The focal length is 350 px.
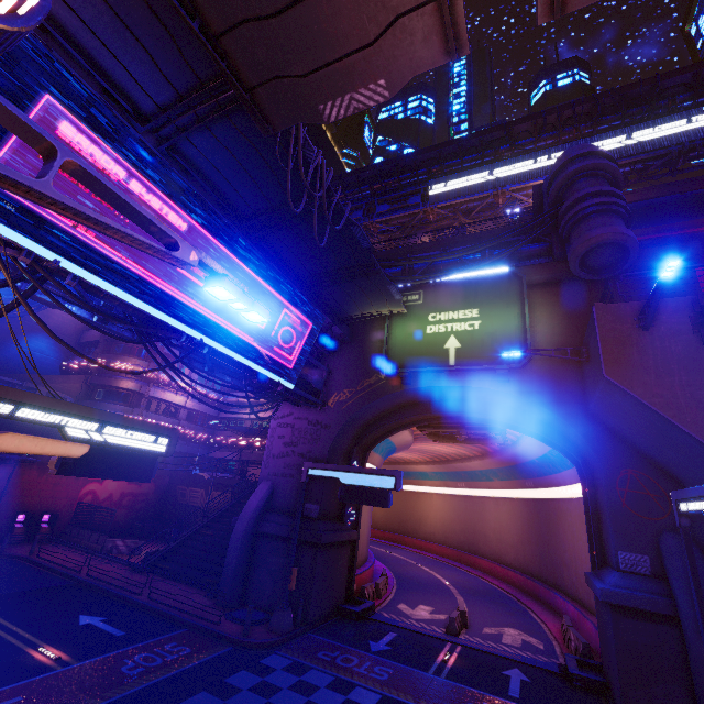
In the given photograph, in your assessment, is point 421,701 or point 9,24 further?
point 421,701

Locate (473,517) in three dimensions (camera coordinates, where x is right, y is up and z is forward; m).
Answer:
(14.54, -19.80, 42.09)

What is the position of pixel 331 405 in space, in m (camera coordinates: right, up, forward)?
(-1.25, -3.27, 21.56)

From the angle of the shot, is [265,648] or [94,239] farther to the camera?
[265,648]

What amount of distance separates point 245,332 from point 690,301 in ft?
52.6

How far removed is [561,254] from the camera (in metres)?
18.2

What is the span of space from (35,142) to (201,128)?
10.6 metres

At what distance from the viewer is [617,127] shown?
37.2 metres

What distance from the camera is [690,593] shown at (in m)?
11.5

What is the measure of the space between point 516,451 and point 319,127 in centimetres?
8032

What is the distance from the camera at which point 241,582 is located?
59.8ft

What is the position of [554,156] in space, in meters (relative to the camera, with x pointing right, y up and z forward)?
(21.93, 21.10, 38.03)

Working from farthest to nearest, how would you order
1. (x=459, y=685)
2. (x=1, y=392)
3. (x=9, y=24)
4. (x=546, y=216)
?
(x=546, y=216), (x=459, y=685), (x=1, y=392), (x=9, y=24)

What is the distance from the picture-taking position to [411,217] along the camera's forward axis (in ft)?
149

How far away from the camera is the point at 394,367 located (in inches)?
788

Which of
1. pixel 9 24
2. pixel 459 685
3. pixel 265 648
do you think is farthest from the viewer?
pixel 265 648

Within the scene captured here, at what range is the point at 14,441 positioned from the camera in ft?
10.0

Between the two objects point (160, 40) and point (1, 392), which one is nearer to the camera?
point (1, 392)

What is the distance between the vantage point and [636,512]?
1381 cm

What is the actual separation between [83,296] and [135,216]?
10.5 metres

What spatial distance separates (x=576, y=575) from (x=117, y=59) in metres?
33.6

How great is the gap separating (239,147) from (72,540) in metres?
31.4

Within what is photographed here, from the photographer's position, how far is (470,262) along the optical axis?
2130 centimetres
